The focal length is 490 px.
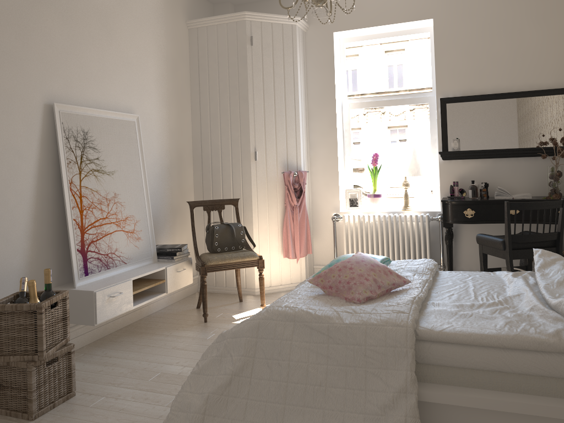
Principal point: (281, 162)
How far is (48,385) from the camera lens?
237cm

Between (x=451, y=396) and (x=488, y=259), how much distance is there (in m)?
2.80

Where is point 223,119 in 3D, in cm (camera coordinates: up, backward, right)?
(40, -454, -54)

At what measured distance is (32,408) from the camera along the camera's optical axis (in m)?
2.27

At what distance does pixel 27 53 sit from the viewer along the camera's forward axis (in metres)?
2.93

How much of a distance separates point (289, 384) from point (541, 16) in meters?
3.79

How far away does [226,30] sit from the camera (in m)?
4.53

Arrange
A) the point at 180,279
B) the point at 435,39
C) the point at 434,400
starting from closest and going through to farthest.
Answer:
the point at 434,400, the point at 180,279, the point at 435,39

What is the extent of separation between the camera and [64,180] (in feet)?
9.99

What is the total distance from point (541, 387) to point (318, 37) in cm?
379

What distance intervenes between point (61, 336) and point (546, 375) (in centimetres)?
223

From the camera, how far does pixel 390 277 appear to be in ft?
7.77

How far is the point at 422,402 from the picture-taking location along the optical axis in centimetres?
188

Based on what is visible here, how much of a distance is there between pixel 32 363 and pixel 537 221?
10.4 ft

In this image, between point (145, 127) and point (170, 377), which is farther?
point (145, 127)

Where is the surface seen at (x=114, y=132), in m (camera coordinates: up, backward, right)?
(0.22, -3.57, -1.23)

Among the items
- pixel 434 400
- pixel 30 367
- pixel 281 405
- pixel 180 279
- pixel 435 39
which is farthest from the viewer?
pixel 435 39

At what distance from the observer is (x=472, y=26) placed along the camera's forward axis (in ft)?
14.4

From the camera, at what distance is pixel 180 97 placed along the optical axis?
4505 millimetres

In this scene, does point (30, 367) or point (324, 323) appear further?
point (30, 367)

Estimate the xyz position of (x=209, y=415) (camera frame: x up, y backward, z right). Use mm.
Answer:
(-1025, -1972, -294)

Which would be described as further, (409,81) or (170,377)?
(409,81)

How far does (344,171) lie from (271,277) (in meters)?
1.34
